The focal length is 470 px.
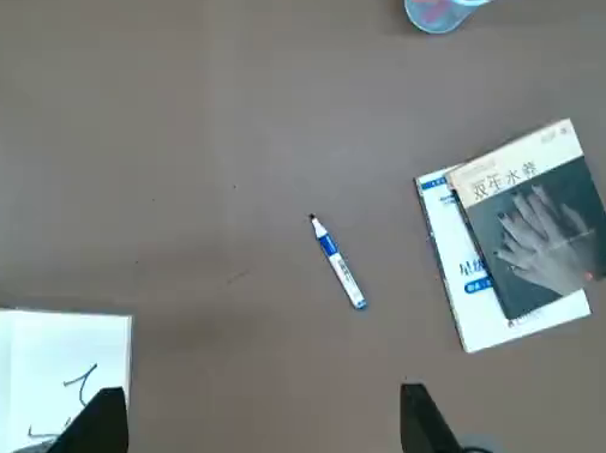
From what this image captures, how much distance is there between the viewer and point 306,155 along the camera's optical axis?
591mm

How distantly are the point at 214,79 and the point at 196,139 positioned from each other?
3.09 inches

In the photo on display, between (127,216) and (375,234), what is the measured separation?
12.39 inches

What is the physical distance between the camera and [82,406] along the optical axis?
577 millimetres

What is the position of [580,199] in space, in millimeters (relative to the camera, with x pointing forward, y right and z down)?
(588, 349, -34)

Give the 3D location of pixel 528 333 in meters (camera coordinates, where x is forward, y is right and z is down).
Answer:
(0.619, 0.299, 0.142)

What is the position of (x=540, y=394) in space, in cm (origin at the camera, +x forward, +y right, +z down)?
(62.7, 31.9, 22.7)

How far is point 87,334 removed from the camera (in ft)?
1.885

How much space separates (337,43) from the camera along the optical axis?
587 millimetres

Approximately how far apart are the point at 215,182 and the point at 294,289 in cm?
16.9

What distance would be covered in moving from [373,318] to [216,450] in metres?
0.268

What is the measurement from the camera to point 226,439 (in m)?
0.602

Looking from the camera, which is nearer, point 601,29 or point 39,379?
point 39,379

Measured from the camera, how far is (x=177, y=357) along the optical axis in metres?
0.592

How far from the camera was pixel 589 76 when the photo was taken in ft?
2.006

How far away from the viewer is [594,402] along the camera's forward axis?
0.633 metres

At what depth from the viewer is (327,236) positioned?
1.939 feet

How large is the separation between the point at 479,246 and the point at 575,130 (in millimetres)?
204

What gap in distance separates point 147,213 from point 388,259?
313mm
